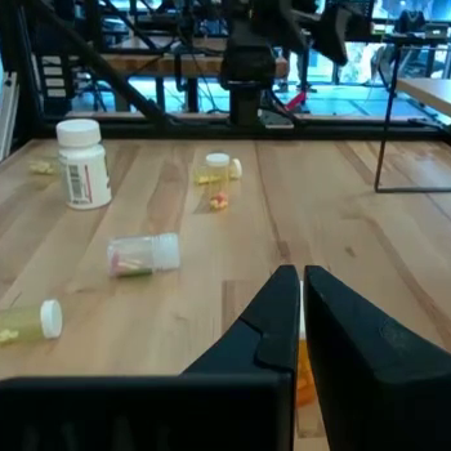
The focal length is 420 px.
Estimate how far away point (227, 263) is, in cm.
39.6
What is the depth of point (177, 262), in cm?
37.8
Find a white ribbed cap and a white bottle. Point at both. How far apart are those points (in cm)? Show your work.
White ribbed cap: pixel (77, 130), depth ≈ 44.6 cm
White bottle: pixel (85, 181), depth ≈ 46.7 cm
Gap across the image ≈ 5.2 cm
Depth gap = 46.7 - 44.6 = 2.1 cm
Straight-line distance = sqrt(gap across the image^2 + depth gap^2) = sqrt(5.2^2 + 2.1^2) = 5.6 cm
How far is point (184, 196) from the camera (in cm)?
52.3
